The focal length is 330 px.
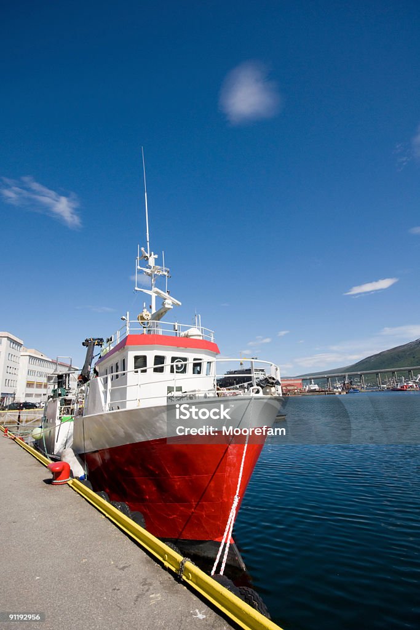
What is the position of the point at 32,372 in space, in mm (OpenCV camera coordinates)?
(-40672, 13204, 74812)

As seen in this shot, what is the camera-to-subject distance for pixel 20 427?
31438mm

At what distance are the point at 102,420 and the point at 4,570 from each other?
4.54 m

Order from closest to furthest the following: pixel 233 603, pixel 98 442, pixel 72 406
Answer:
pixel 233 603 → pixel 98 442 → pixel 72 406

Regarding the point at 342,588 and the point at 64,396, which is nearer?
the point at 342,588

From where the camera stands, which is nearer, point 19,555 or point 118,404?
point 19,555

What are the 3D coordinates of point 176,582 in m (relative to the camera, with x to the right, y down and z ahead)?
(-0.45, 3.56, 4.34)

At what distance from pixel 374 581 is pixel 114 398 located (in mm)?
8640

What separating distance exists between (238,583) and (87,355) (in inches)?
677

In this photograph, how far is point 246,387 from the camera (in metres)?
8.59

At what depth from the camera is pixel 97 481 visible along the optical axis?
410 inches

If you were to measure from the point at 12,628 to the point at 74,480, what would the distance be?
6301 millimetres

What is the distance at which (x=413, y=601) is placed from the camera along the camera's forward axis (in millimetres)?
6023

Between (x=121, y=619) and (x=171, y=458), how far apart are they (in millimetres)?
3689

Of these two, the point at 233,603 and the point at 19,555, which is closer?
the point at 233,603

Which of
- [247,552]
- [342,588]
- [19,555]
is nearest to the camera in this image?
[19,555]

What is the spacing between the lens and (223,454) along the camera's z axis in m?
7.18

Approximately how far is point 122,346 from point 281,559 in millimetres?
7484

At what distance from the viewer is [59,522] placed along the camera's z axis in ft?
22.0

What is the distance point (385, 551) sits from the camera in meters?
7.94

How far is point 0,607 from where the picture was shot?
391 cm

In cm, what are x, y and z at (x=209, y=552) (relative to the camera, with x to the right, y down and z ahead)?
(-1, 545, 750)

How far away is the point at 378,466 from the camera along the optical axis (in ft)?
54.5
